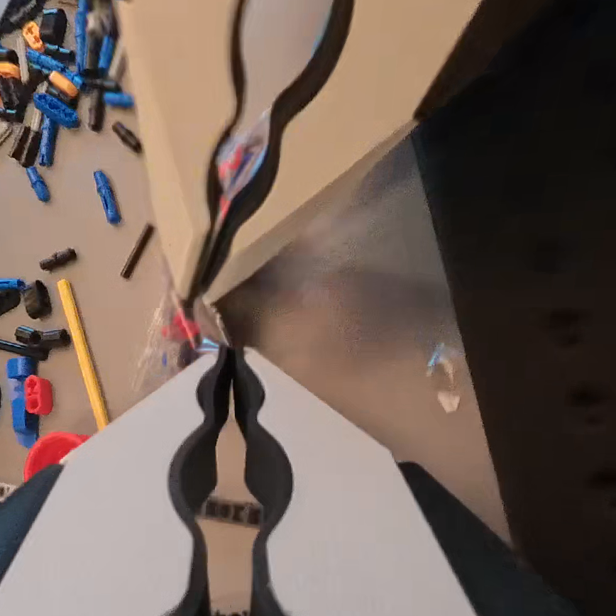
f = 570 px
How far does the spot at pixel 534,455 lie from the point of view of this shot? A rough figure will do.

161 millimeters

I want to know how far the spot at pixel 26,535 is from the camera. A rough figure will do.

72 millimeters

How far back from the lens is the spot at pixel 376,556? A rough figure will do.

75 millimeters

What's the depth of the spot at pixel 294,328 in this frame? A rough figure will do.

206 millimeters

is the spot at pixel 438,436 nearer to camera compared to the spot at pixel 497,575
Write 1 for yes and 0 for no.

0

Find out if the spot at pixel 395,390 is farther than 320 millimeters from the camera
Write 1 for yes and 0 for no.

0

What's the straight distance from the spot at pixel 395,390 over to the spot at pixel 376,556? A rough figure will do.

117 millimeters

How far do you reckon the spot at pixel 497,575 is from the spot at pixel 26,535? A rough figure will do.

65 millimeters

